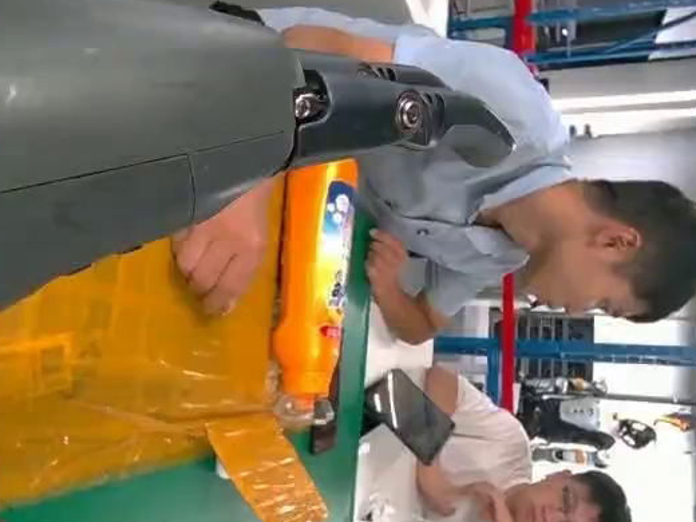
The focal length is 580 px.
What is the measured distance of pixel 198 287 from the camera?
0.47 m

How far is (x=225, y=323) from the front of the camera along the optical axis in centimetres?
52.6

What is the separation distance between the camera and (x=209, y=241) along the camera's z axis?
47.0 cm

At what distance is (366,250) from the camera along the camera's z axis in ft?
2.98

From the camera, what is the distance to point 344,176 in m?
0.62
